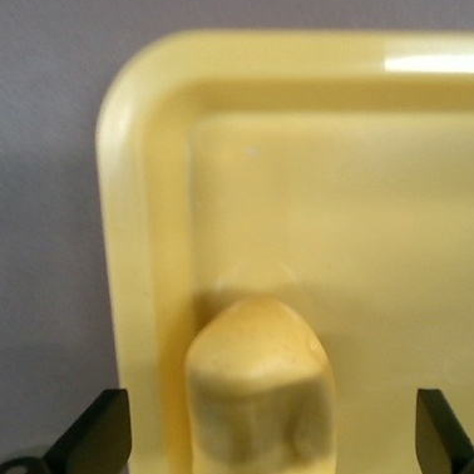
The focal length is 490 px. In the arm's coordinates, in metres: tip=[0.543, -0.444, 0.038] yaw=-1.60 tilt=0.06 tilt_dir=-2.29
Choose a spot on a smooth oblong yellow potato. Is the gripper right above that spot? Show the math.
Smooth oblong yellow potato: at (261, 413)
Spot straight below the gripper: (274, 412)
Gap right in the image ≈ -0.005 m
Gap up in the image ≈ 0.001 m
Image right, in the arm's axes = (cos(yaw), sin(yaw)) = (cos(-1.60), sin(-1.60)) = (-0.029, -1.000)
Image up, in the arm's axes = (-sin(yaw), cos(yaw)) = (1.000, -0.029)
Move = gap right * image right + gap up * image up = -0.005 * (-0.029, -1.000) + 0.001 * (1.000, -0.029) = (0.001, 0.005) m
Goal = tip + move = (0.543, -0.444) + (0.001, 0.005) = (0.544, -0.439) m
Distance to move = sqrt(0.001^2 + 0.005^2) = 0.005 m
Lined up (within 0.02 m)? 0.005 < 0.02, so yes
